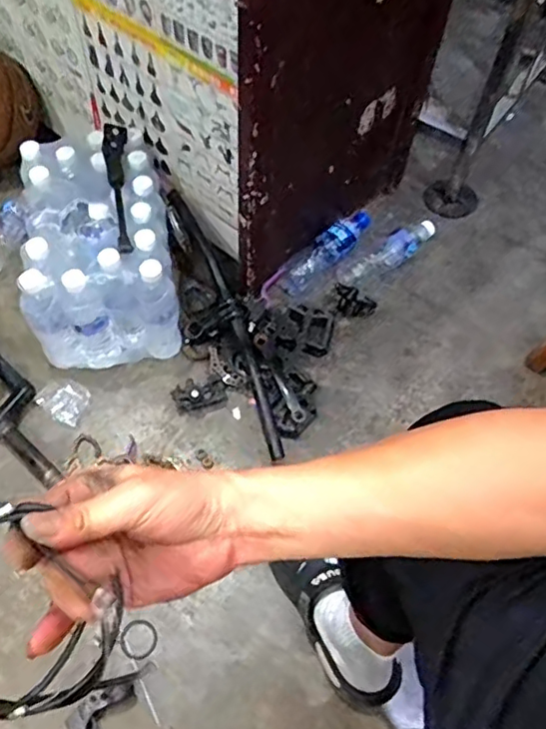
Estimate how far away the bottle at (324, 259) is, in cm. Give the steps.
Opposite edges: (281, 290), (368, 214)
True size ≈ 22.0 cm
Apparent size = √((368 − 281)² + (290 − 214)²) = 116 px
Focal length ≈ 590 px
Depth = focal length × true size / apparent size = 590 × 22.0 / 116 = 111.9 cm
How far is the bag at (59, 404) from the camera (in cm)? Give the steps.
Opposite edges: (38, 392), (81, 418)
True size ≈ 8.5 cm
Apparent size = √((81 − 38)² + (418 − 392)²) = 50 px
Depth = focal length × true size / apparent size = 590 × 8.5 / 50 = 100.3 cm
